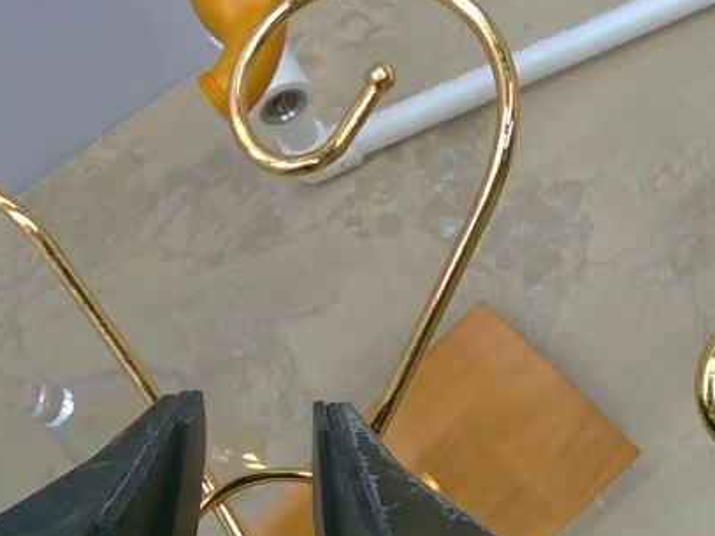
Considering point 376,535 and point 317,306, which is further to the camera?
point 317,306

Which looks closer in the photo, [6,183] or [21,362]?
[21,362]

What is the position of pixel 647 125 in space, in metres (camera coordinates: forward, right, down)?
(0.526, 0.193, -0.095)

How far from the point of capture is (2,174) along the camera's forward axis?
58.2 cm

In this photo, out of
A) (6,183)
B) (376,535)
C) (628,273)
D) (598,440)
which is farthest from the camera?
(6,183)

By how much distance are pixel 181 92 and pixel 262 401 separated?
266 mm

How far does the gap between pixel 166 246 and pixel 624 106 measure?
0.339 meters

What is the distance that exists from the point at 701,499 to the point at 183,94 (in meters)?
0.462

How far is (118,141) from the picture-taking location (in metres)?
0.600

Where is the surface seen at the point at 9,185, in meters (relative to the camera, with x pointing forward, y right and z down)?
(0.593, -0.283, -0.067)

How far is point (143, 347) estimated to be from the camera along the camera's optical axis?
1.744ft

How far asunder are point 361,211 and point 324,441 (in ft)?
1.410

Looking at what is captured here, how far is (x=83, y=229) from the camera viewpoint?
0.577 metres

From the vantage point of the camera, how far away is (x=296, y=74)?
0.404 m

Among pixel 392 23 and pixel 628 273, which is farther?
pixel 392 23

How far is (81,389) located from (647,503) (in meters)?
0.375

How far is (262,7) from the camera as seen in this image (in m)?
0.241

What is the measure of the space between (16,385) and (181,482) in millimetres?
476

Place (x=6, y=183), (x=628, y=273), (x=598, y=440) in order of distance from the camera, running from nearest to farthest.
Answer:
(x=598, y=440) < (x=628, y=273) < (x=6, y=183)

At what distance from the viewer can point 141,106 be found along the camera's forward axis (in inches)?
23.98

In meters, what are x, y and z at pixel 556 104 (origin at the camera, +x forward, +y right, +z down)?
(0.544, 0.137, -0.114)

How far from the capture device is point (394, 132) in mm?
537

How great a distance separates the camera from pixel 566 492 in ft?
1.423
